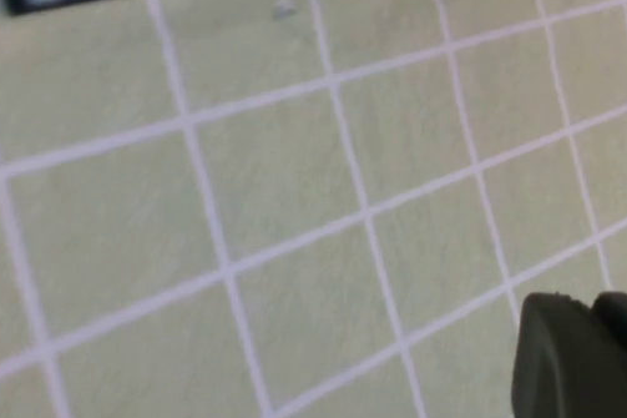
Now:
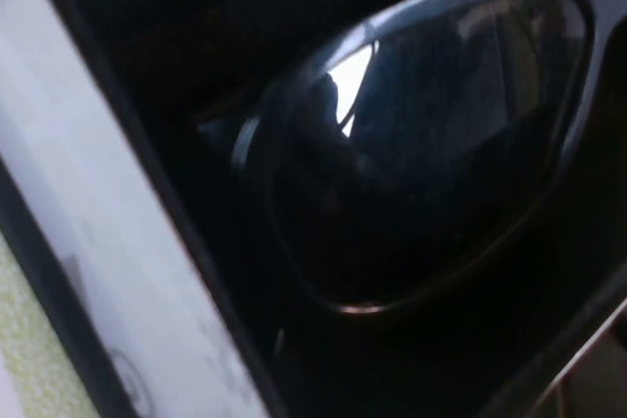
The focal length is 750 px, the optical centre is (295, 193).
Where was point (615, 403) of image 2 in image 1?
on the gripper
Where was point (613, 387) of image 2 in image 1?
on the gripper
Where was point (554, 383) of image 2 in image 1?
on the gripper
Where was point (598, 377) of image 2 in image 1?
on the gripper
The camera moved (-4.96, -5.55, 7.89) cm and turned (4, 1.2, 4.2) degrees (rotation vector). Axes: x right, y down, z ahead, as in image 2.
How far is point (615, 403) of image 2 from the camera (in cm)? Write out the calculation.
Same point in image 1: it moves with the camera, so can't triangulate
Depth by eye ≈ 7.7 cm
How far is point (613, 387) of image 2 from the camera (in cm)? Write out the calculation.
Same point in image 1: it moves with the camera, so can't triangulate
Depth by eye ≈ 8.1 cm
